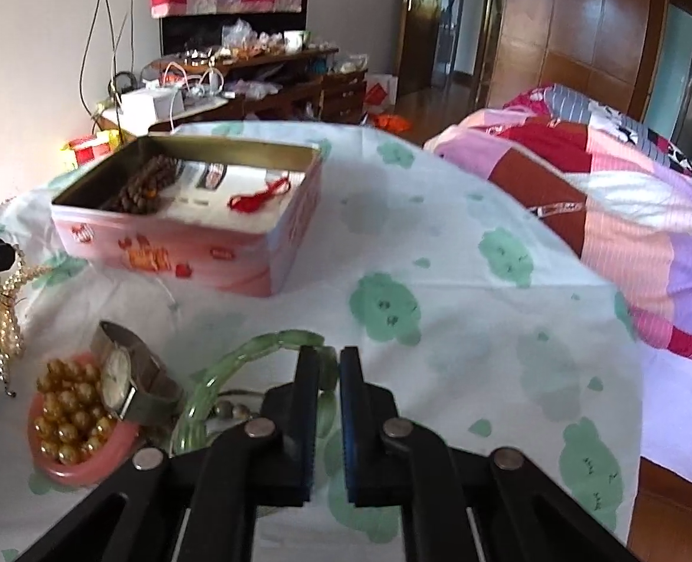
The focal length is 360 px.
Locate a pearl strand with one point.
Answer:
(6,322)

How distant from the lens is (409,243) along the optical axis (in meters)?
0.282

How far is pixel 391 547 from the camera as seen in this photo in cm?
12.1

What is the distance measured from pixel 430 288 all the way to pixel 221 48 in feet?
4.954

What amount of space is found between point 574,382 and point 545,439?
0.154 feet

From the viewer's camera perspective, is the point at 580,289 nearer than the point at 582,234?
Yes

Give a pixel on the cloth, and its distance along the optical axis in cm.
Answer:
[453, 276], 25.4 cm

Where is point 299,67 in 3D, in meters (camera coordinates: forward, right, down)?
(1.616, -0.224, -1.095)

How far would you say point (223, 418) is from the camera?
6.11 inches

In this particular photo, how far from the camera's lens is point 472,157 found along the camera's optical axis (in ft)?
1.846

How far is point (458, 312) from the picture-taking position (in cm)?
22.9

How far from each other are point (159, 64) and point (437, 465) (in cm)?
168.8

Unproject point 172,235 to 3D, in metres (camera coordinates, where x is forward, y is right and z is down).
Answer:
(0.205, -0.107, -0.028)

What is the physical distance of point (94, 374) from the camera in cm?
14.7

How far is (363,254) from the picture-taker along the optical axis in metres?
0.268

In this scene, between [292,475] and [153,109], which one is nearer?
[292,475]

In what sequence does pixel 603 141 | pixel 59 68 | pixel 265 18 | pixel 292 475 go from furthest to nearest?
pixel 265 18, pixel 59 68, pixel 603 141, pixel 292 475

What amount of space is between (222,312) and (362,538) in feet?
0.500

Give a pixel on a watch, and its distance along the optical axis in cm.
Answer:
(123, 377), 13.3 cm

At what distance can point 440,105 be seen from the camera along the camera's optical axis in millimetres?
3100
